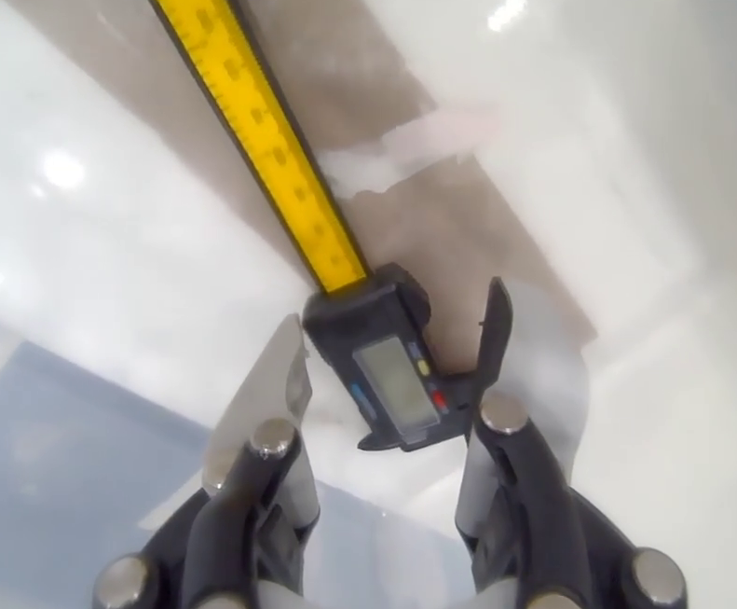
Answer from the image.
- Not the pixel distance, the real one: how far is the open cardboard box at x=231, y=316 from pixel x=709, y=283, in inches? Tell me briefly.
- I can't see the open cardboard box here.
- What distance is the yellow scale at x=235, y=75 from the camera at, in inches? Tell me briefly.
- It's roughly 4.0 in from the lens.
- Now determine: pixel x=709, y=387 or the digital caliper at x=391, y=373, which is farther from the camera? Tell me briefly.
- Pixel x=709, y=387, I'd say.
